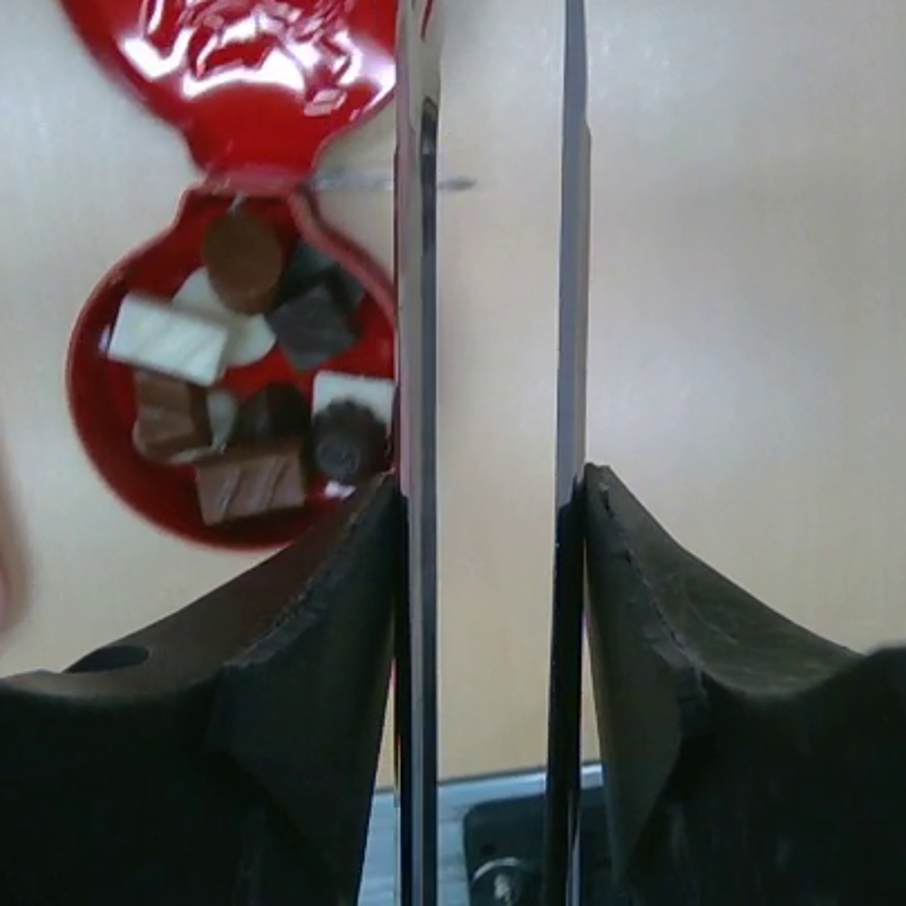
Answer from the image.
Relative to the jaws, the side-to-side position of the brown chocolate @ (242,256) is 8.1 centimetres left.
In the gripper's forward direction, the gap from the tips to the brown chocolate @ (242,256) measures 12.4 centimetres.
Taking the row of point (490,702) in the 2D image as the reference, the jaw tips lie above it.
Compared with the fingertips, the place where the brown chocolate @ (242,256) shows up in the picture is higher.
